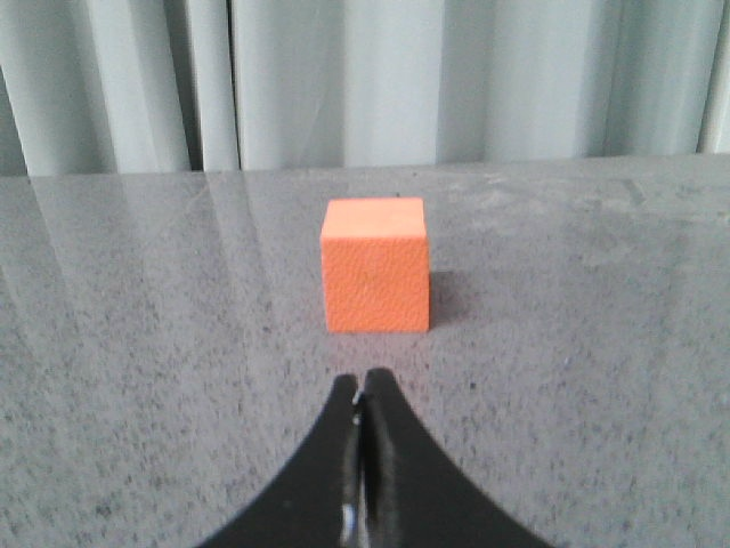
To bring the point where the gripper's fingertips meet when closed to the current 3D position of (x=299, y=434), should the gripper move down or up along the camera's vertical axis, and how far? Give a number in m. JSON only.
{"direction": "down", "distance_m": 0.046}

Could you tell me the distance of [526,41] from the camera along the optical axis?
1.993 feet

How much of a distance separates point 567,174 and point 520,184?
0.07 metres

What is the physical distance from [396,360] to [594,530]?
0.13m

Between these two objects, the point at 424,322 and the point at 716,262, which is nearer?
the point at 424,322

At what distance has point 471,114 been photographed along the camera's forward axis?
0.65 m

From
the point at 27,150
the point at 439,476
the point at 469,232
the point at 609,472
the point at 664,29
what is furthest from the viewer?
the point at 27,150

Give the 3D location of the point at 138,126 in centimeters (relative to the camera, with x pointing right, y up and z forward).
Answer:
(-25.4, 15.4, 64.6)

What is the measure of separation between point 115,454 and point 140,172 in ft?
1.61

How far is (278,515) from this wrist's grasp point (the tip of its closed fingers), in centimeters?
5.1

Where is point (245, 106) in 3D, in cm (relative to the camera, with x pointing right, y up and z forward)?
(-12.9, 17.2, 63.2)

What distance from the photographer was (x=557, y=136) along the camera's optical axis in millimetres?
649

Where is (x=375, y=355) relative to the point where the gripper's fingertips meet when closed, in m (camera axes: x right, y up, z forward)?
(0.005, -0.020, 0.190)

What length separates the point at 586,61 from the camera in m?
0.61

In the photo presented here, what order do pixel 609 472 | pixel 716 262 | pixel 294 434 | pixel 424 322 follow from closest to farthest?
pixel 609 472 → pixel 294 434 → pixel 424 322 → pixel 716 262

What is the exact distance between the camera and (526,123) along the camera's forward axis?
2.122 feet

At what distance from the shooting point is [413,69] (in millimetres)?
616

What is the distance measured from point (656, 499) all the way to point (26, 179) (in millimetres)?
702

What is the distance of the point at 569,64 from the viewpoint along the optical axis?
61.1 cm

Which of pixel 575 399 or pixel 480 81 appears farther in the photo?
pixel 480 81

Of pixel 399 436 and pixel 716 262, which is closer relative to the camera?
pixel 399 436

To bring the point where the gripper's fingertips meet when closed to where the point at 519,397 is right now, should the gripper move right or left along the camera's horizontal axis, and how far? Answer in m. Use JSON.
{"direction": "right", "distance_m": 0.072}

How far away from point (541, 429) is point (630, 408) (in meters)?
0.04

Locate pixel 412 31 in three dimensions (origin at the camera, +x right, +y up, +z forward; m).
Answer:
(0.054, 0.243, 0.599)

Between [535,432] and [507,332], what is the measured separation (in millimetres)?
81

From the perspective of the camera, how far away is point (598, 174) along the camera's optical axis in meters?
0.60

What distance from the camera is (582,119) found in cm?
64.1
